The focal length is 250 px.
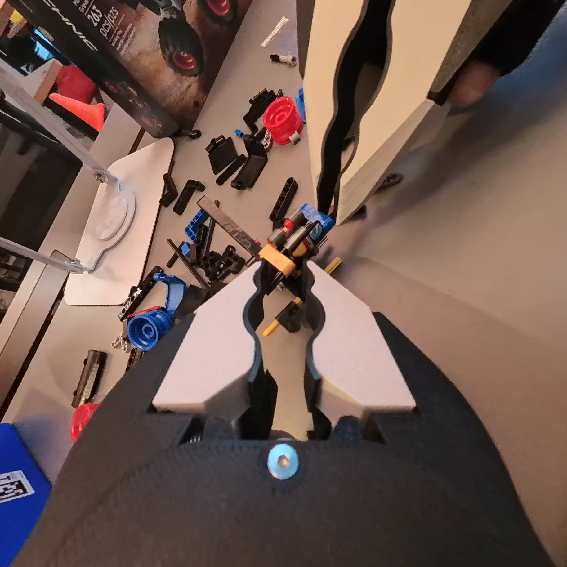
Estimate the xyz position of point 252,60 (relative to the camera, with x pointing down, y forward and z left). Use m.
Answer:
(-0.259, 0.296, 0.036)

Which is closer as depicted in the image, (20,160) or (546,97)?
(546,97)

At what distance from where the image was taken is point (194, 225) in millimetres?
249

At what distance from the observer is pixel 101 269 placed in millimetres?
318

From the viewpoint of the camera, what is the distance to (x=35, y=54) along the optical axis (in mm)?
3224

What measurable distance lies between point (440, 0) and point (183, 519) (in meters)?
0.151

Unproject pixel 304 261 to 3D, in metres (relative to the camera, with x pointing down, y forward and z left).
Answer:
(-0.011, 0.127, -0.011)

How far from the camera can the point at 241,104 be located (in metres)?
0.281

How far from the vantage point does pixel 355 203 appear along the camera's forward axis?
12.8 centimetres

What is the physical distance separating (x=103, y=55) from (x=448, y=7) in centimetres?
29.7

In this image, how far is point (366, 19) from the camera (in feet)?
0.320

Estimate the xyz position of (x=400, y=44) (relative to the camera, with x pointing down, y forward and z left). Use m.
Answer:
(-0.085, 0.091, -0.042)

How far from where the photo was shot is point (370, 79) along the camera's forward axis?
0.126m

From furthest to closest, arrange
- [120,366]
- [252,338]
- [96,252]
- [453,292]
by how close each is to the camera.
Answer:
[96,252] > [120,366] > [453,292] > [252,338]

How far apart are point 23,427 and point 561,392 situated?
1.630ft

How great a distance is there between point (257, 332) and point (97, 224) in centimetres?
30.3

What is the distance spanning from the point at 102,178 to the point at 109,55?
157 millimetres

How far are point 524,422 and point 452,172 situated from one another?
137mm

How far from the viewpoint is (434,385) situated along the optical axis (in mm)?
67

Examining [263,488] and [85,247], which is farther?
[85,247]

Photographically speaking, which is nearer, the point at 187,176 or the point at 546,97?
the point at 546,97

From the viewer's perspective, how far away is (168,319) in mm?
222

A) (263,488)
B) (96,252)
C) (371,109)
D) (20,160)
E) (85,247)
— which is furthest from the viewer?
(20,160)
